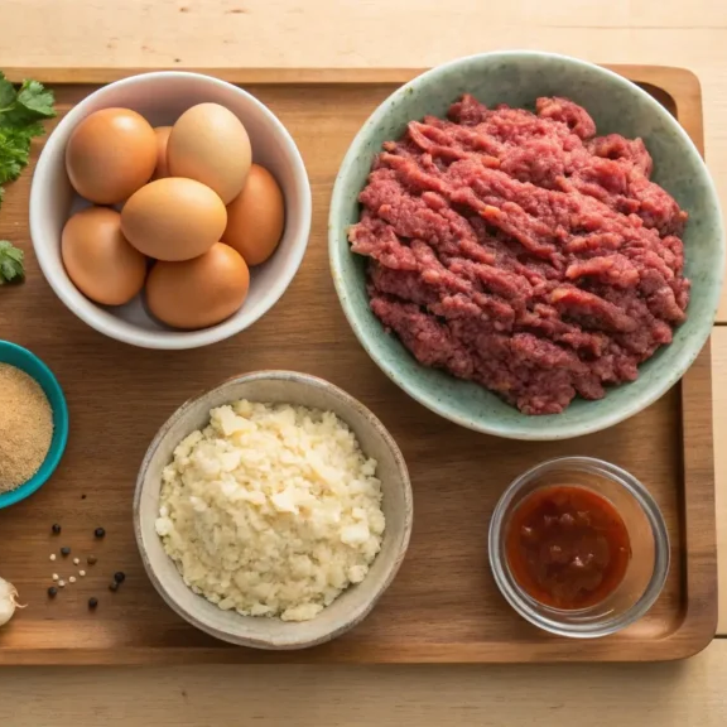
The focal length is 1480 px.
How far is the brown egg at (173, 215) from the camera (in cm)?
76.2
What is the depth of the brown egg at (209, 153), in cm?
77.4
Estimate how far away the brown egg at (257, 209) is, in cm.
80.1
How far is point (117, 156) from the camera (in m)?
0.78
